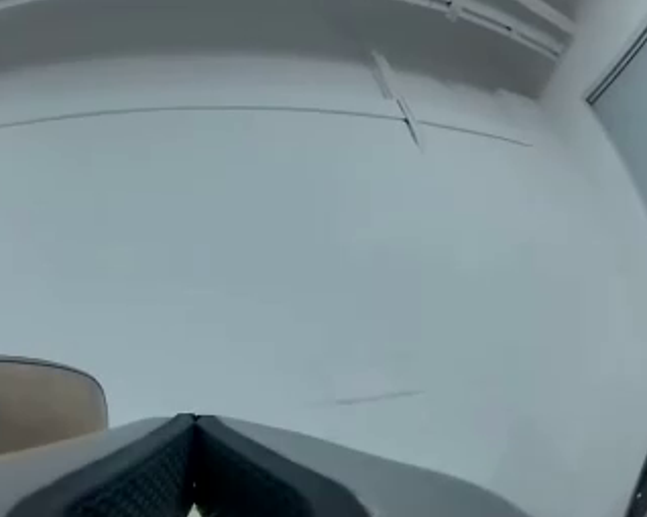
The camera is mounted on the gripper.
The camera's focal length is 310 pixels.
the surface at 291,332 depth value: 823 mm
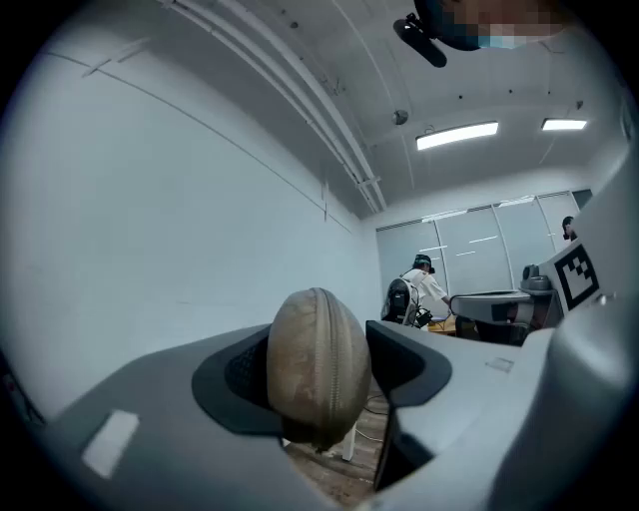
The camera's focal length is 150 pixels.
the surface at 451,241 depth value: 1900 mm
